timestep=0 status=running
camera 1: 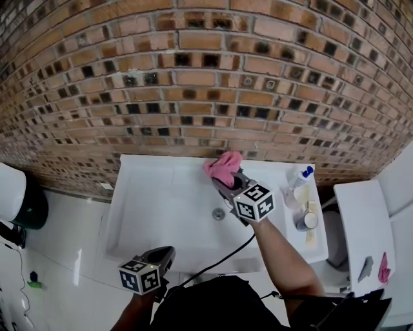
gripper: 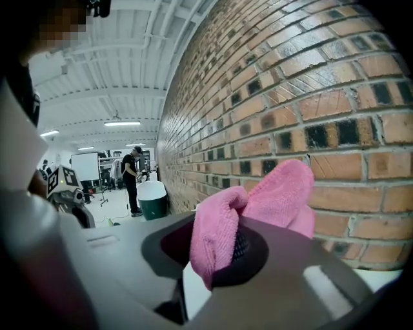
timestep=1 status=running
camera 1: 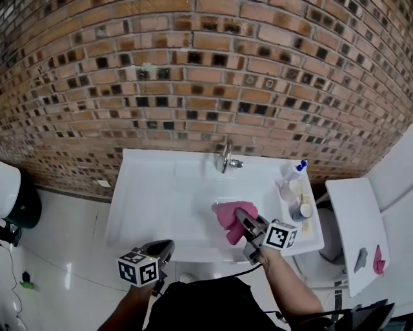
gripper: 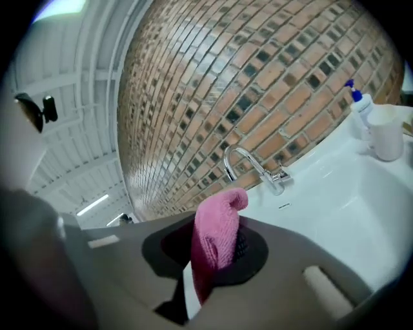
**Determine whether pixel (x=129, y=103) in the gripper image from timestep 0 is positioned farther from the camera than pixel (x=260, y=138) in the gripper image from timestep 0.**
yes

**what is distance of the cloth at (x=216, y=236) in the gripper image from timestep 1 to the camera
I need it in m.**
Close to 0.070 metres.

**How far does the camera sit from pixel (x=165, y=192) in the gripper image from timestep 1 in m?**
0.956 metres.

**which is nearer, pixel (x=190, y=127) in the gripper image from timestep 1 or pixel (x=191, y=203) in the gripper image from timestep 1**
Pixel (x=190, y=127) in the gripper image from timestep 1 is nearer.

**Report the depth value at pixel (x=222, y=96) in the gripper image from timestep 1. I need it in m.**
Pixel (x=222, y=96) in the gripper image from timestep 1 sits about 0.337 metres away.

